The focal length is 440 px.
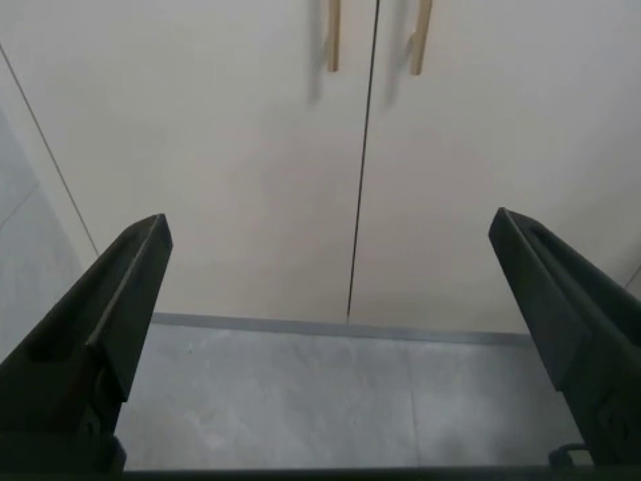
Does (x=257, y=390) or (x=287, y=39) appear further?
(x=257, y=390)

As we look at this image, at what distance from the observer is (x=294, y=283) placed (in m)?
0.675

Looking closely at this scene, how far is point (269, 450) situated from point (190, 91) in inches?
21.69

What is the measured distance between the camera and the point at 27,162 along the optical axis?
53.8 cm

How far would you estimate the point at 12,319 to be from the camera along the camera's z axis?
20.69 inches

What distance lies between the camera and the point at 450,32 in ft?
1.357

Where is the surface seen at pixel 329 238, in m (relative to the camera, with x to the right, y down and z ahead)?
(0.011, -0.002, 0.607)

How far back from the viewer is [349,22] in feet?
1.351

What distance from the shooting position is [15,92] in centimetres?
47.8

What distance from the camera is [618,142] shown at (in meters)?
0.482

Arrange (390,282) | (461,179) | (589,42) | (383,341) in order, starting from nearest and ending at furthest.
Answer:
(589,42) → (461,179) → (390,282) → (383,341)

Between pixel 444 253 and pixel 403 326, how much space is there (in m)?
0.182

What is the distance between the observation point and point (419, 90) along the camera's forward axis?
1.491ft

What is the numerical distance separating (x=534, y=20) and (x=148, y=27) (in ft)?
1.209

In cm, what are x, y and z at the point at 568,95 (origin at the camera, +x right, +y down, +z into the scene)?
(25.2, -14.8, 44.9)

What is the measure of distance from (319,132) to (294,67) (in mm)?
79

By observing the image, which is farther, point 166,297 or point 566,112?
point 166,297

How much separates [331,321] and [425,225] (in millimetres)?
253

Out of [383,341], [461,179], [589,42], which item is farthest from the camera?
[383,341]

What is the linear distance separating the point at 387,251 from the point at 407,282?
7.5 centimetres

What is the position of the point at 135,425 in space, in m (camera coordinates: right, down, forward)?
(-0.310, 0.310, 0.698)

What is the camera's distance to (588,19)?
1.312 feet

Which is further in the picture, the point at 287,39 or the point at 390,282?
the point at 390,282
